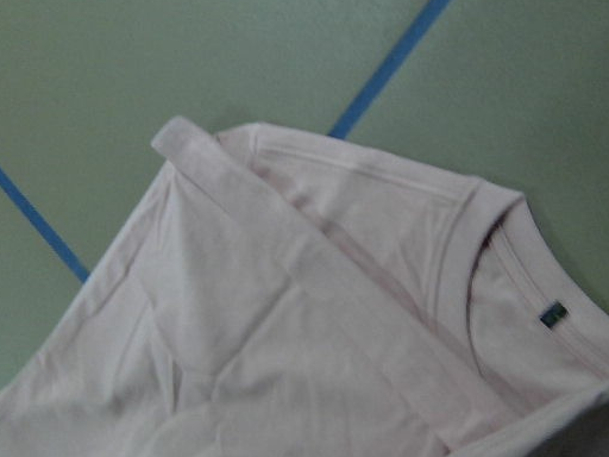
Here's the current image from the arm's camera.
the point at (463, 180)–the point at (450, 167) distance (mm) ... 10
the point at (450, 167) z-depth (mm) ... 287
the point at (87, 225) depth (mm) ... 382
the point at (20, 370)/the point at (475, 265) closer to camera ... point at (475, 265)
